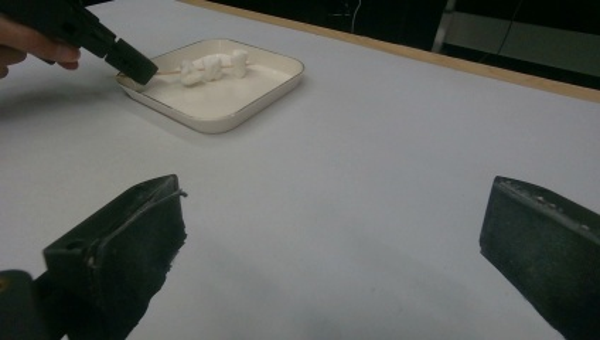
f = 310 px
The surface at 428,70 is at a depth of 37 cm.
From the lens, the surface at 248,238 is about 18 cm away.
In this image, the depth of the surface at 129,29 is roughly 46 cm.
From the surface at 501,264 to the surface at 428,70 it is 34 cm.
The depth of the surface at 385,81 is 35 cm.
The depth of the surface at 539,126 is 29 cm.
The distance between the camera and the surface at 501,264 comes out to 8 cm.
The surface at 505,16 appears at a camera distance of 138 cm.
